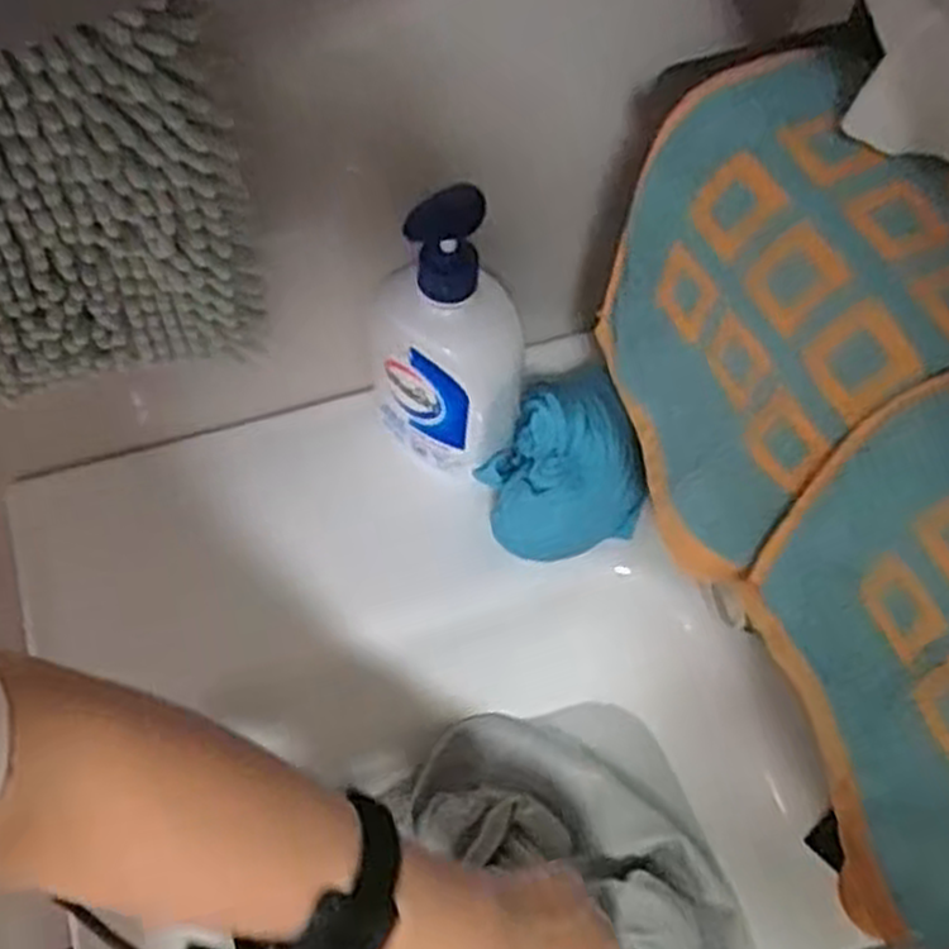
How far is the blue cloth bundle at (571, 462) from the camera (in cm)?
59.7
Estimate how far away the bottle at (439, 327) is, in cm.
55.4
